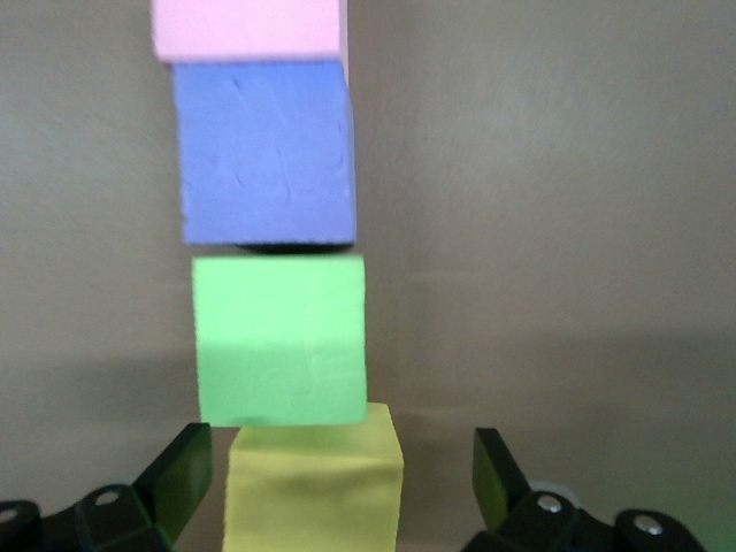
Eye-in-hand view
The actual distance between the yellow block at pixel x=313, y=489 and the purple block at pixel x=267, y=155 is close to 111 millimetres.
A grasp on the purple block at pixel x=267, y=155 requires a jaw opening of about 55 millimetres.
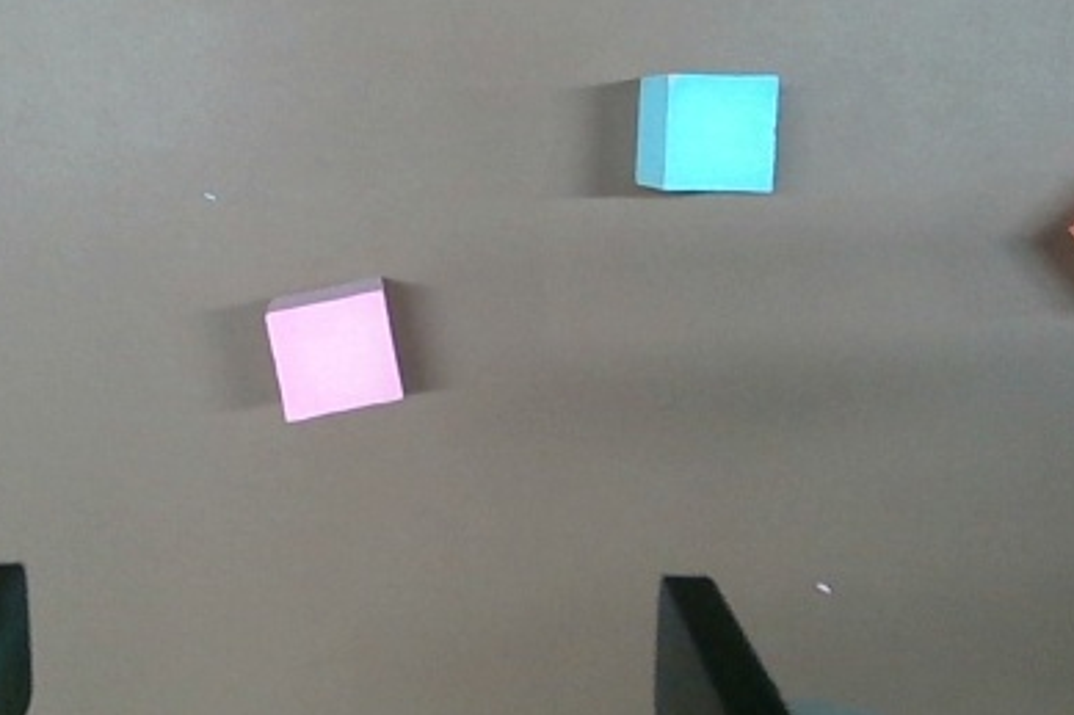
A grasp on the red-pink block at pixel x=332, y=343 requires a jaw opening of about 62 millimetres.
